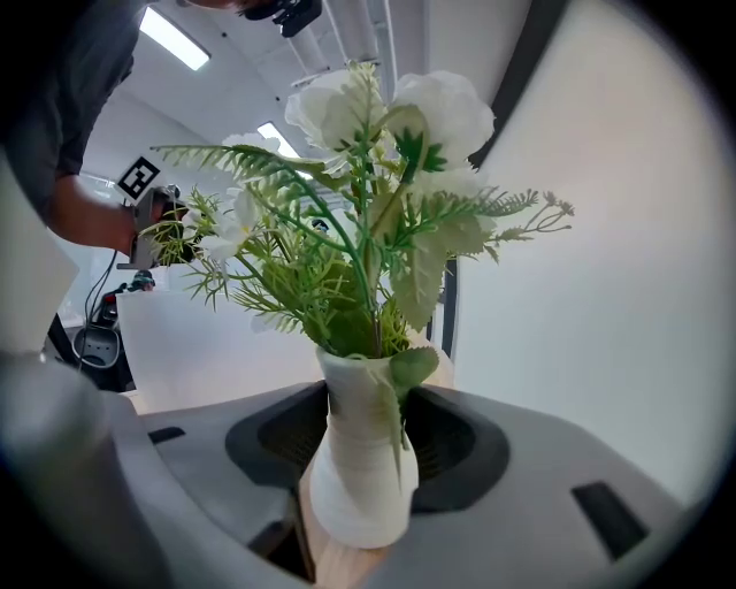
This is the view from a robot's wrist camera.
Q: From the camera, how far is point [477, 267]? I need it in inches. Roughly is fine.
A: Approximately 39in
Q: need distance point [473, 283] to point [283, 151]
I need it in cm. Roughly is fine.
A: Approximately 252cm
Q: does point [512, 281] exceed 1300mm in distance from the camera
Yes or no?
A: No
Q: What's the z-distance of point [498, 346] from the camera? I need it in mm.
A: Approximately 729mm
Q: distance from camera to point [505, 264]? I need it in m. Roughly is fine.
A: Approximately 0.68m
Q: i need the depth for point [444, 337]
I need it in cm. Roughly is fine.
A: Approximately 139cm
